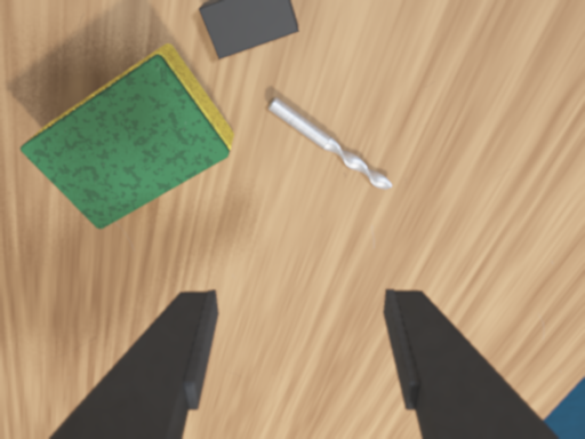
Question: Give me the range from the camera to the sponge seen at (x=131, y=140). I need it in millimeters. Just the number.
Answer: 232

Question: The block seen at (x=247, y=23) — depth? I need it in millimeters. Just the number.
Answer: 212

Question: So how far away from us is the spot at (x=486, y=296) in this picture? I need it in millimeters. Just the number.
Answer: 327

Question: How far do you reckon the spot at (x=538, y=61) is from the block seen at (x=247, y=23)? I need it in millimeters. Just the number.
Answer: 149

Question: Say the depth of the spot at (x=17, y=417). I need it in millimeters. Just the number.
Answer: 397

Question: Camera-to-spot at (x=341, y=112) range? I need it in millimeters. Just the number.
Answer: 255

